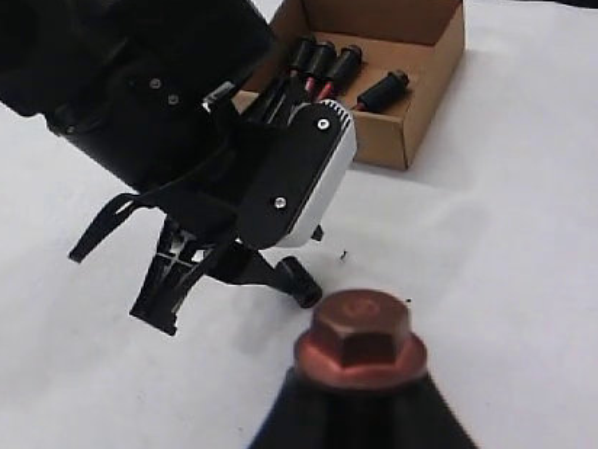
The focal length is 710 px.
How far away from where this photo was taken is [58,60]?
0.873 feet

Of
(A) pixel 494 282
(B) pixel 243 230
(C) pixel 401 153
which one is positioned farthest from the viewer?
(C) pixel 401 153

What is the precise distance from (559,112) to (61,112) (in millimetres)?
369

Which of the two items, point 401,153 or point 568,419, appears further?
point 401,153

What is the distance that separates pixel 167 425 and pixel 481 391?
0.614 ft

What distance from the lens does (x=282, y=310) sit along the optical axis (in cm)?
46.6

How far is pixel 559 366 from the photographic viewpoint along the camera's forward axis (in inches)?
15.84

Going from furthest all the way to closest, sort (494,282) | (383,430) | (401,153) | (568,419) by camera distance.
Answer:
(401,153) > (494,282) > (568,419) > (383,430)

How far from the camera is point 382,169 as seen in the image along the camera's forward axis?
0.518 metres

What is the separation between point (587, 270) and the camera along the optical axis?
0.433 meters

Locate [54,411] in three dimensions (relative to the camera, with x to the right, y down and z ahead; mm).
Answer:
(-151, 116, 459)

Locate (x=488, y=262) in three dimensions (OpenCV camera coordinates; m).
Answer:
(0.123, 0.025, 0.453)

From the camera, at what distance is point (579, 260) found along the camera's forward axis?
17.26 inches

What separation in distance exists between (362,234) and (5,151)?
0.325 metres

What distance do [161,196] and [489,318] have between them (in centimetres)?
22.2

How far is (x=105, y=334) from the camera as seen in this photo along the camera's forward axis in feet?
1.591

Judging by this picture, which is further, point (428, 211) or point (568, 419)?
point (428, 211)

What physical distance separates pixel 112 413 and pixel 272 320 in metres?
0.111

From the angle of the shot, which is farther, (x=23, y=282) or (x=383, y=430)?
(x=23, y=282)

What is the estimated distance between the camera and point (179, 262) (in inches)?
13.66

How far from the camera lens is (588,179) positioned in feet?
1.550

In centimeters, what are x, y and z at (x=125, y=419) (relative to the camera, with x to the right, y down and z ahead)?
(-10.4, 11.8, 44.5)

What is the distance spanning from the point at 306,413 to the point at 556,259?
1.275ft
